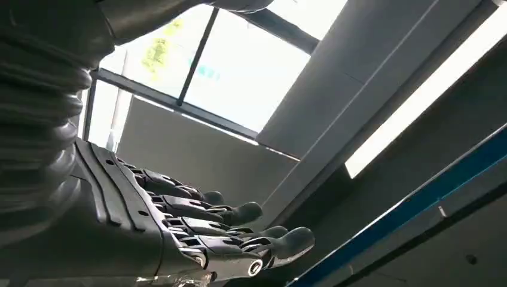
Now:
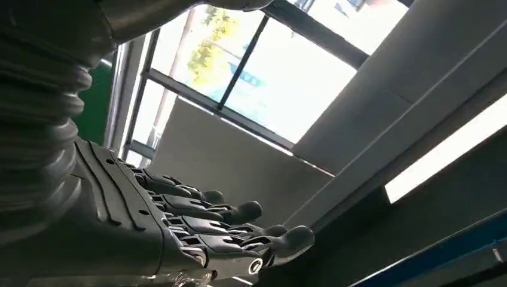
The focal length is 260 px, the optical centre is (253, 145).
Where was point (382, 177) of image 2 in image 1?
[343, 155]
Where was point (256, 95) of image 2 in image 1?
[216, 88]
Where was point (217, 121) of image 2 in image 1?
[179, 118]
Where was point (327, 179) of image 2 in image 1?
[293, 163]
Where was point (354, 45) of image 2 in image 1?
[305, 31]
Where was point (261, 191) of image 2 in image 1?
[231, 183]
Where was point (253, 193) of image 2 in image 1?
[224, 186]
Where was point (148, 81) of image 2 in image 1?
[98, 81]
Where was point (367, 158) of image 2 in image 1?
[329, 139]
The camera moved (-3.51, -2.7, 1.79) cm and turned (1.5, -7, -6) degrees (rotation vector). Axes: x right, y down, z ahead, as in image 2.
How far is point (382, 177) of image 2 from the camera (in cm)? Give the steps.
Match in image 1: (343, 155)
Lens distortion: small
Corrected for the turn = (343, 155) rotated by (-1.5, 7, 6) degrees = (378, 174)
Disparity in x = 378 - 382 = -4 px, too small to triangulate
Estimated depth ~ 299.5 cm
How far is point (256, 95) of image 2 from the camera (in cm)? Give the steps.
Match in image 1: (216, 88)
Lens distortion: small
Corrected for the turn = (216, 88) rotated by (-1.5, 7, 6) degrees = (254, 94)
Disparity in x = 254 - 256 = -2 px, too small to triangulate
Estimated depth ~ 303.3 cm
